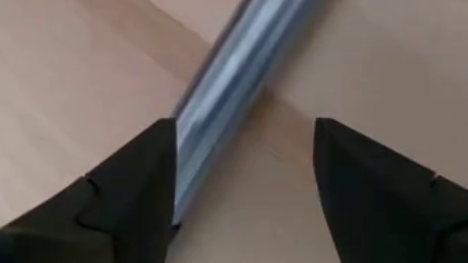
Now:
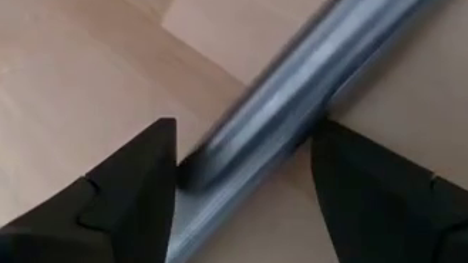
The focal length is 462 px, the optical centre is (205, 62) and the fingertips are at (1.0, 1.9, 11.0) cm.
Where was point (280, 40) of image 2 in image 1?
[232, 1]
